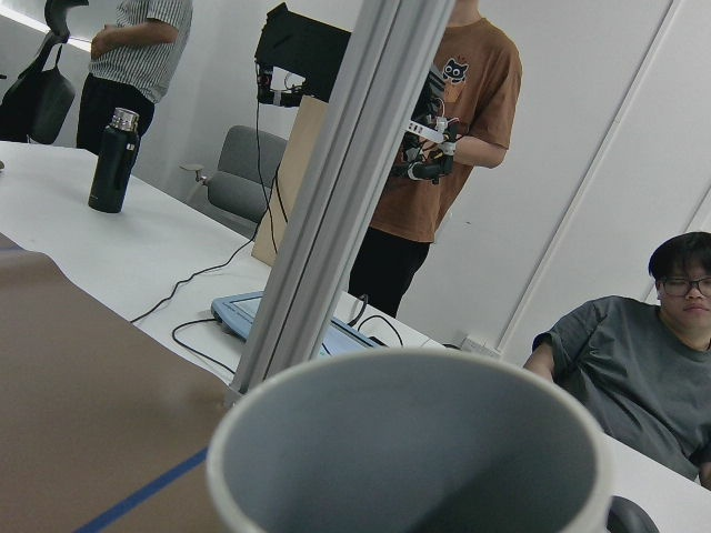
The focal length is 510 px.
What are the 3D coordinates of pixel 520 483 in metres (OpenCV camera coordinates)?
(0.051, 0.068, 0.159)

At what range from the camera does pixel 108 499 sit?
36.5cm

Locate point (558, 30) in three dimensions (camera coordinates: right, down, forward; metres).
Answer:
(0.798, -0.930, 2.033)

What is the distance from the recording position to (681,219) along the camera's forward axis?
197.4cm

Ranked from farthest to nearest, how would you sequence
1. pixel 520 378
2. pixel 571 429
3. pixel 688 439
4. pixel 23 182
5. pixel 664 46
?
pixel 664 46 > pixel 688 439 > pixel 23 182 > pixel 520 378 > pixel 571 429

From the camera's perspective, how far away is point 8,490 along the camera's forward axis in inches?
13.54

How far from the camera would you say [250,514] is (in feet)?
0.483

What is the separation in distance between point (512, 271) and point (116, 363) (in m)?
1.966

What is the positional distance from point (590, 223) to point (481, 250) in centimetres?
45.3

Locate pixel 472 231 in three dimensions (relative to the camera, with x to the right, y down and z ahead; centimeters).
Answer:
(51.6, -14.9, 229.0)

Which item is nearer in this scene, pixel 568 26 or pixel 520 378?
pixel 520 378

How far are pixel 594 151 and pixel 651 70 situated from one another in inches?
13.66

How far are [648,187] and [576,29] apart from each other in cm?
67.9

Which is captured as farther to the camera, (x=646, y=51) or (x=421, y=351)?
(x=646, y=51)

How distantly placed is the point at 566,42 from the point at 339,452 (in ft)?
7.372

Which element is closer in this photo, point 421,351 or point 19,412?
point 421,351

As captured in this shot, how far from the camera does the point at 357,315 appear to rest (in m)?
1.057

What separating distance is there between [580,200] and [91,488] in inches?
82.29

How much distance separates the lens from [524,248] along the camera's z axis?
87.06 inches

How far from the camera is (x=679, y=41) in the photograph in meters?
1.894

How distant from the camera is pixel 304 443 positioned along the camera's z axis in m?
0.159

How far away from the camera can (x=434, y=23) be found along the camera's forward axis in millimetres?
381

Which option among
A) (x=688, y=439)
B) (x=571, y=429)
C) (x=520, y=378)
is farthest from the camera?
(x=688, y=439)
